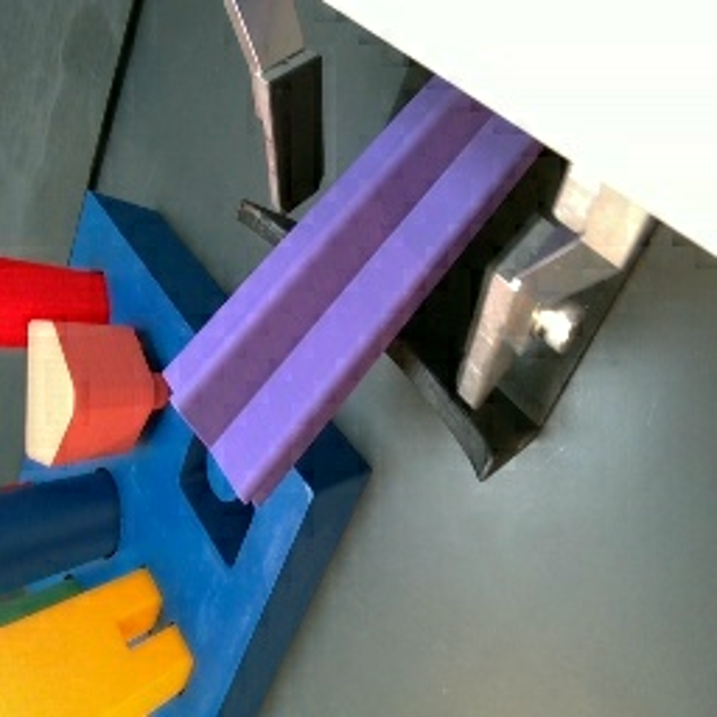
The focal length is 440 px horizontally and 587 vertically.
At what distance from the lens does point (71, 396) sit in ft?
0.645

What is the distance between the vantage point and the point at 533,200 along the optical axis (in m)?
0.177

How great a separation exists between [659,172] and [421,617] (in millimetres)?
189

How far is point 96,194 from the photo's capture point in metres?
0.288

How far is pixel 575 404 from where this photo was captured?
0.574ft

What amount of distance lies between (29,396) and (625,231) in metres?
0.258

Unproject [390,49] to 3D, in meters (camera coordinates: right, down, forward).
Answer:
(0.021, -0.119, 0.222)

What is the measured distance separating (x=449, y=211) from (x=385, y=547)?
0.450 feet

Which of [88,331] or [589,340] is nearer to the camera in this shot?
[589,340]

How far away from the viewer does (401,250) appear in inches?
5.28

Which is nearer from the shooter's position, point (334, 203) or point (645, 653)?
point (334, 203)

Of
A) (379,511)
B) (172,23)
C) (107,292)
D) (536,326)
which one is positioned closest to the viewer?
(536,326)

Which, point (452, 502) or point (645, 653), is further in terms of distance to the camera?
point (452, 502)

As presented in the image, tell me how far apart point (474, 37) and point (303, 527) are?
0.160 m

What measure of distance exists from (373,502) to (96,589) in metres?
0.149

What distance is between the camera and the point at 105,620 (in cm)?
21.9

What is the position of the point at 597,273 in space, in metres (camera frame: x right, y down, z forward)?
(0.056, -0.015, 0.098)

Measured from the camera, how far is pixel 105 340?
0.223 meters

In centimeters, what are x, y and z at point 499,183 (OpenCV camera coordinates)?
(4.8, -4.3, 14.1)

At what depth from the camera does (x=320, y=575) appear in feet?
0.788

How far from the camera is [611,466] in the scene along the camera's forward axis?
0.551ft

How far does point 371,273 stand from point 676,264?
115 millimetres

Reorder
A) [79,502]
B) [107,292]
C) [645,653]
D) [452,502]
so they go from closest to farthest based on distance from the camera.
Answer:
[645,653] → [452,502] → [79,502] → [107,292]
